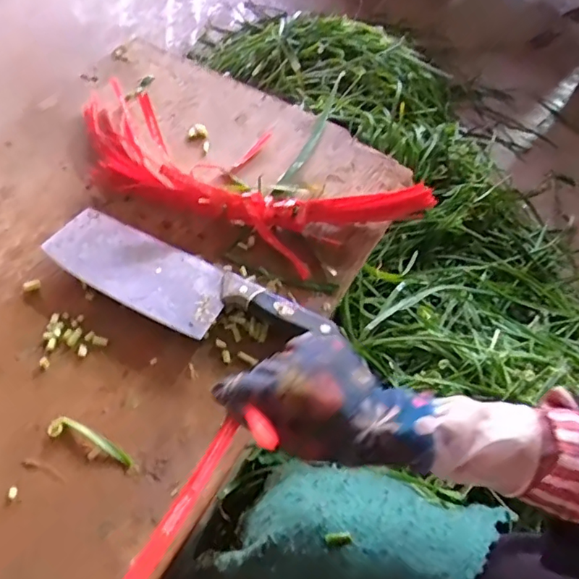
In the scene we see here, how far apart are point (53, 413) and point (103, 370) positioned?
0.051 metres

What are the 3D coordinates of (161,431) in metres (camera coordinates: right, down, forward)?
(-0.104, 0.116, 0.429)

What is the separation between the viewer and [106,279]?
479 millimetres

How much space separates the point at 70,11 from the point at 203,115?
3.722 feet

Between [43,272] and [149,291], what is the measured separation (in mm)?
112

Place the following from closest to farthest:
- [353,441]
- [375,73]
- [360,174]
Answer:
[353,441] → [360,174] → [375,73]

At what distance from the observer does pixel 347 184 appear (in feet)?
1.974

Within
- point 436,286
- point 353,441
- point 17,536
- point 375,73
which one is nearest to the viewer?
point 353,441

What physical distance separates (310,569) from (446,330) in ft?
1.588

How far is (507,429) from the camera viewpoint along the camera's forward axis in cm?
34.7

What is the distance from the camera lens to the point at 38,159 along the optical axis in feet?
1.892

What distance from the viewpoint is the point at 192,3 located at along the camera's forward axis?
1.492m

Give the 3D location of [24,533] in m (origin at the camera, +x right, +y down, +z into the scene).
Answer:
(-0.193, 0.177, 0.383)

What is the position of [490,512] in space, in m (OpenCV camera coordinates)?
(0.174, 0.193, 0.456)

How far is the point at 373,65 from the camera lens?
1027 millimetres

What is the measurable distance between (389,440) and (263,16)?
4.763 feet

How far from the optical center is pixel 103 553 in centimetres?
38.3

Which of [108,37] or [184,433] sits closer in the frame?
[184,433]

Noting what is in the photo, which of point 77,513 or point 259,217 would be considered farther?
point 259,217

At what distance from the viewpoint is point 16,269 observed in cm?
50.1

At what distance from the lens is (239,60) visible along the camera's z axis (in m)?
1.071

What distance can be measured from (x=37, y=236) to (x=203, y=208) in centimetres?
16.9

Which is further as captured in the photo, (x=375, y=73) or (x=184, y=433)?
(x=375, y=73)
